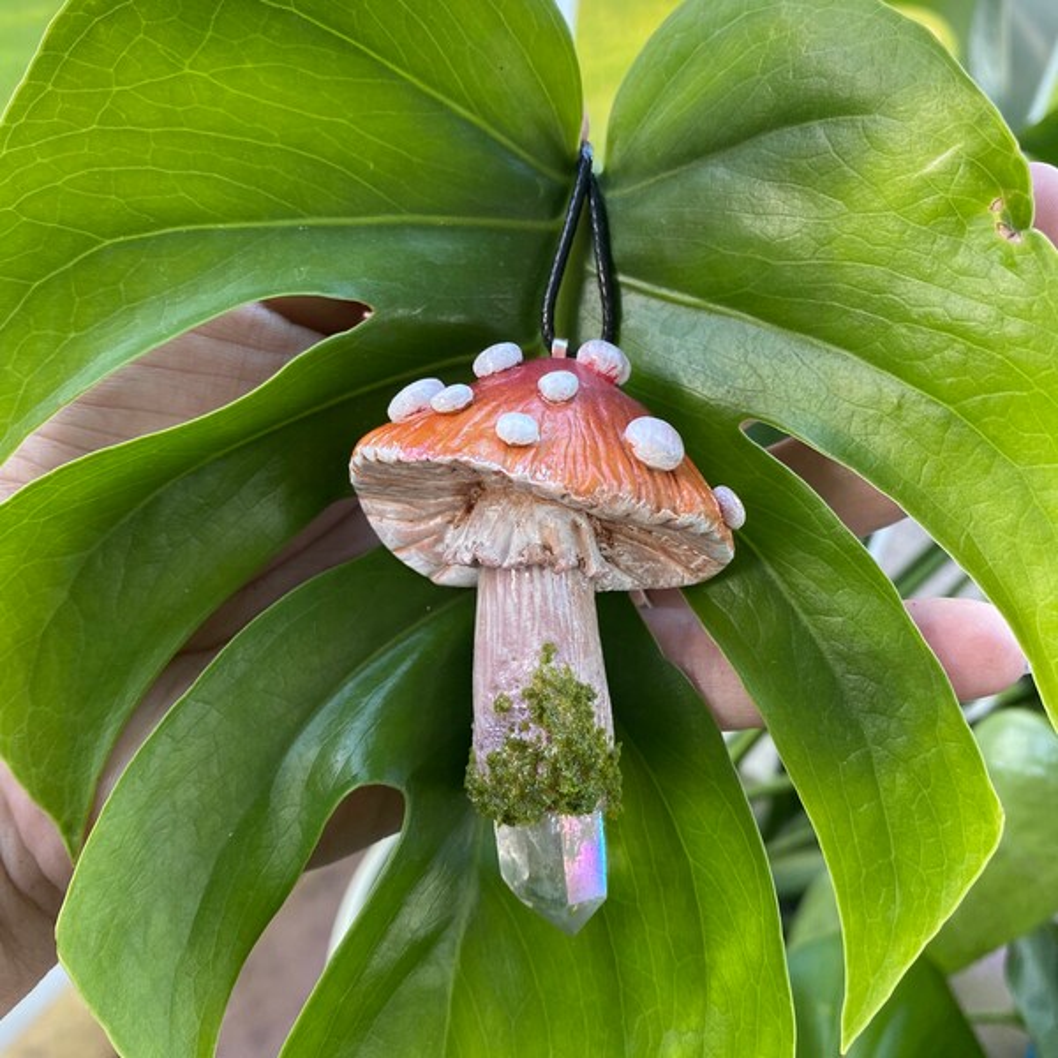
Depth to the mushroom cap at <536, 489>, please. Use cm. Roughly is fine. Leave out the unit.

19

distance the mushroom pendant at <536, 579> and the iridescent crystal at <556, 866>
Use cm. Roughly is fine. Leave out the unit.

4

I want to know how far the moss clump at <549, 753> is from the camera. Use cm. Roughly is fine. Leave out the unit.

21

